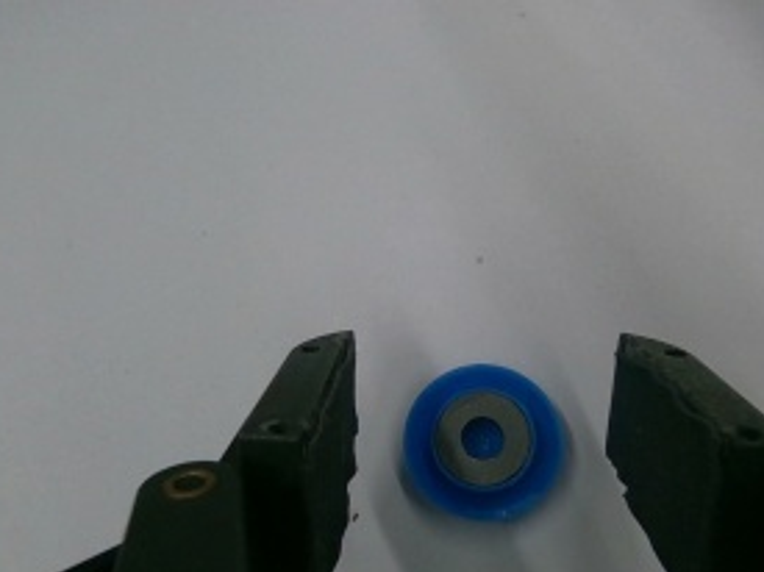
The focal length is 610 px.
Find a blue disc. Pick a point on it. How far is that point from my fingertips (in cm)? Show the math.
Where the fingertips would meet: pixel (472, 368), depth: about 11.2 cm
Blue disc: pixel (493, 478), depth: about 11.3 cm
Forward = object depth - fingertip depth = 11.3 - 11.2 = 0.1 cm
Right of the fingertips: about 0.4 cm
Down from the fingertips: about 2.1 cm
Total distance = sqrt(forward^2 + right^2 + down^2) = sqrt(0.1^2 + 0.4^2 + 2.1^2) = 2.1 cm
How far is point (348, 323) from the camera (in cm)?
13.3
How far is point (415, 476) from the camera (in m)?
0.12
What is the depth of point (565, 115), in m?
0.15
